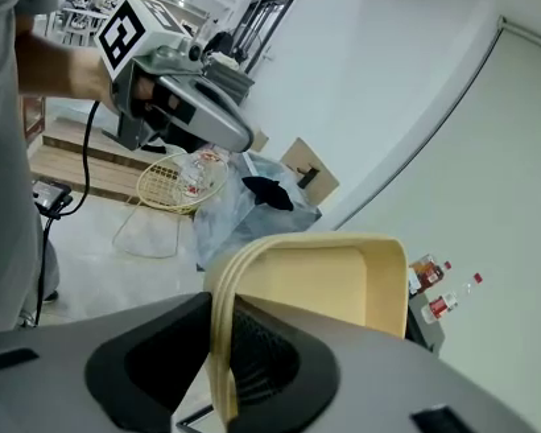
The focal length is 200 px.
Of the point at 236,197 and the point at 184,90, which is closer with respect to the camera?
the point at 184,90

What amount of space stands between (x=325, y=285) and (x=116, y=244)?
4.633 ft

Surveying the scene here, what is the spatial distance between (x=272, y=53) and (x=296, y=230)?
2333 mm

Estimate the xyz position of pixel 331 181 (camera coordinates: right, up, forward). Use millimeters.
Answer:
(413, 227, 1339)

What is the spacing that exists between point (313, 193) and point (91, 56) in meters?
1.39

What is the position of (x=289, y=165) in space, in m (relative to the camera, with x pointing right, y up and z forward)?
(0.168, 0.423, 1.671)

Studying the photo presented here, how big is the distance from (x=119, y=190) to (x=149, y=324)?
162.0cm

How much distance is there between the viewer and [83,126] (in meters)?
1.19

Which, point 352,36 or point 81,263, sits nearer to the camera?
point 81,263

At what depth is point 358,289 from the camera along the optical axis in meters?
0.18

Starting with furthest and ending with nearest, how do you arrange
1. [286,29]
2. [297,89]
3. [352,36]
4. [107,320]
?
1. [286,29]
2. [297,89]
3. [352,36]
4. [107,320]

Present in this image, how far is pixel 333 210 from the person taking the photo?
1.32 meters

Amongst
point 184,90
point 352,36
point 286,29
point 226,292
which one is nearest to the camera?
point 226,292

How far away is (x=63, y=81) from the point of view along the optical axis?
0.470 ft

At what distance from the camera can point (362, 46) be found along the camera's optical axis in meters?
1.23

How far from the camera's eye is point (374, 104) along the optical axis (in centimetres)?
116.7

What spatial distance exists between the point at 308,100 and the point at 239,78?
77.6cm

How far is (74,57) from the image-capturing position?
13.4 cm

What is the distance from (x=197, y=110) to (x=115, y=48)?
118 millimetres

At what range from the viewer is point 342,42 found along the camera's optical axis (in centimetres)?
137.0

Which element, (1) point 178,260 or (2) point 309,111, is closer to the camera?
(1) point 178,260

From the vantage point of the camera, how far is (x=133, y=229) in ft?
4.07

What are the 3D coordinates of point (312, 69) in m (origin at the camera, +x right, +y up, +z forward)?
(0.450, 1.344, 1.622)
